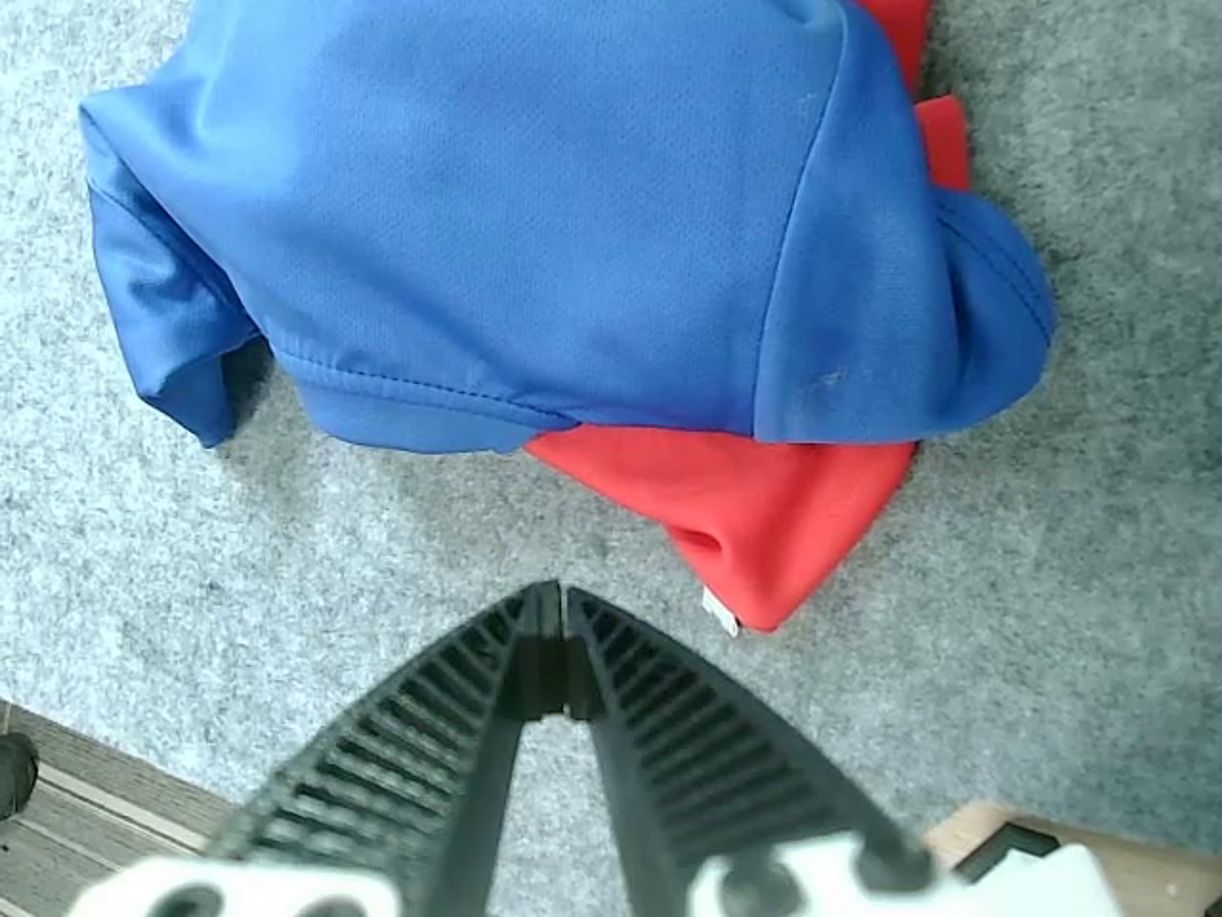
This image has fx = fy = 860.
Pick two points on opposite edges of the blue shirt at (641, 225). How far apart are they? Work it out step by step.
Actual size ≈ 26.8 cm
Endpoints: (96, 225), (1014, 225)
Apparent size = 1014 − 96 = 918 px
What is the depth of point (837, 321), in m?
0.200
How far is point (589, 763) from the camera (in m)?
0.281
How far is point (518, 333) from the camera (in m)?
0.213
